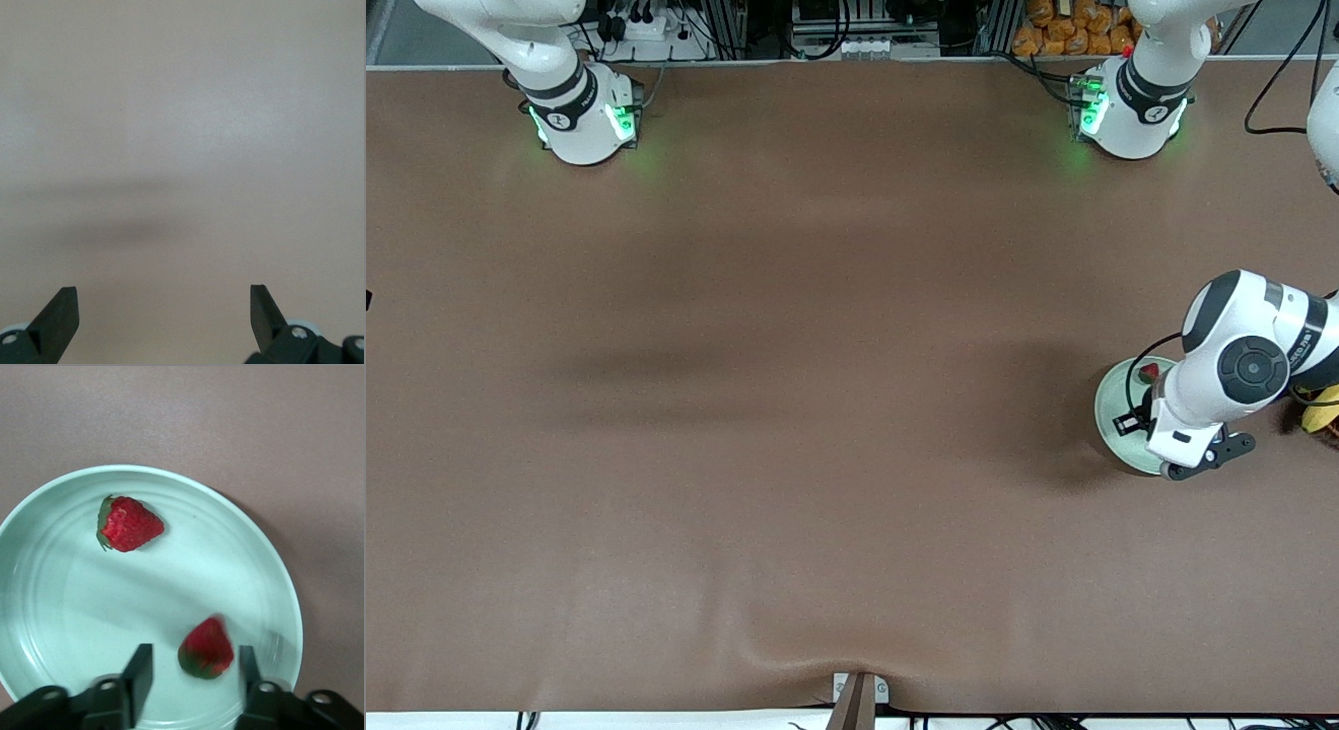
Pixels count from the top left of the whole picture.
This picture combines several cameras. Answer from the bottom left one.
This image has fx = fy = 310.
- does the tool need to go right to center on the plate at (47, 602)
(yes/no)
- No
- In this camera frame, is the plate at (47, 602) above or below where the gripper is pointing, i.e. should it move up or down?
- Up
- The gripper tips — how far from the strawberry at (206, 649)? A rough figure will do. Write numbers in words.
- Seventeen millimetres
